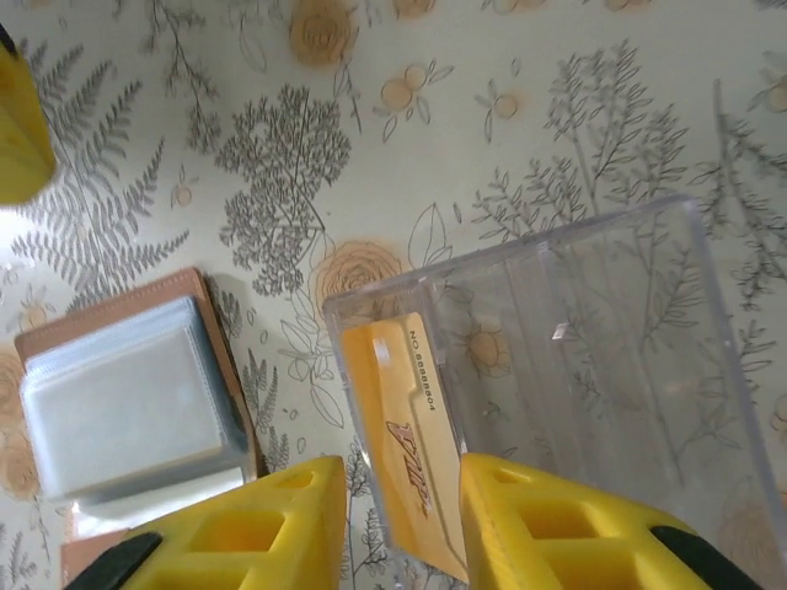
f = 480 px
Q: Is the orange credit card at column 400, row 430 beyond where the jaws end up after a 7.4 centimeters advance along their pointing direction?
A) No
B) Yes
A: A
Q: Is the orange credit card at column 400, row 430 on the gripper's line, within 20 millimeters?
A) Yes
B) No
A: B
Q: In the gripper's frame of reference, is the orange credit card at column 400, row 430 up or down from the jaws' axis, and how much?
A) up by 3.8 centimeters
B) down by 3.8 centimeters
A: B
